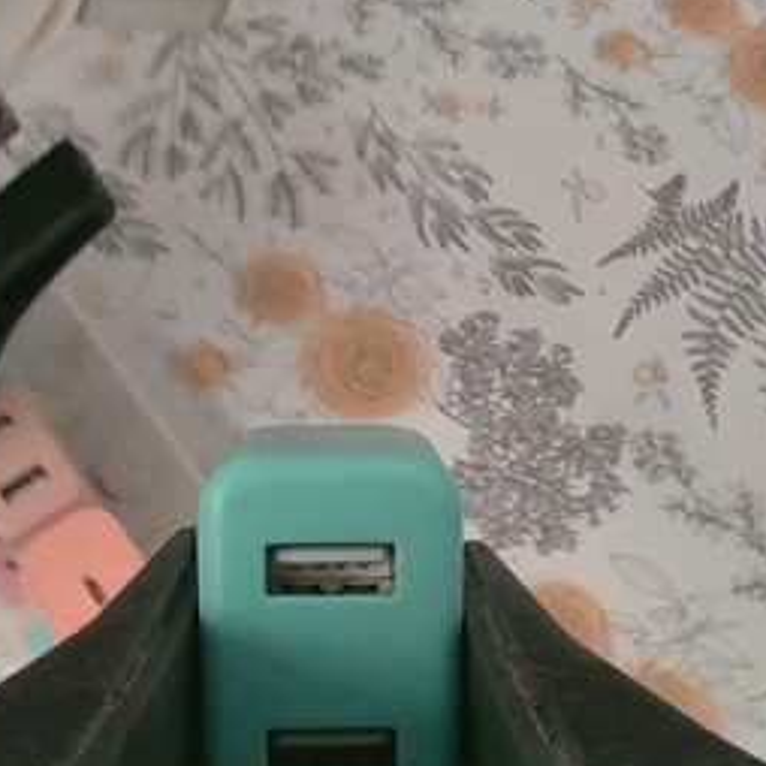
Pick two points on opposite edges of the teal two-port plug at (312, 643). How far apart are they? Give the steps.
Actual span ≈ 2.5 cm
Opposite edges: (200, 643), (459, 643)
Span in pixels = 459 - 200 = 259 px
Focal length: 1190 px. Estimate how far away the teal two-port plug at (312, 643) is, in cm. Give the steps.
Distance = focal length * actual span / span in pixels = 1190 * 2.5 / 259 = 11.5 cm
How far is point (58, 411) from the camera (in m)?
0.357
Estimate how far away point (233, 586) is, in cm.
11.4
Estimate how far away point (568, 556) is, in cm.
36.3
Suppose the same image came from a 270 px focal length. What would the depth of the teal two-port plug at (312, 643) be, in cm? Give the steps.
Distance = focal length * actual span / span in pixels = 270 * 2.5 / 259 = 2.6 cm
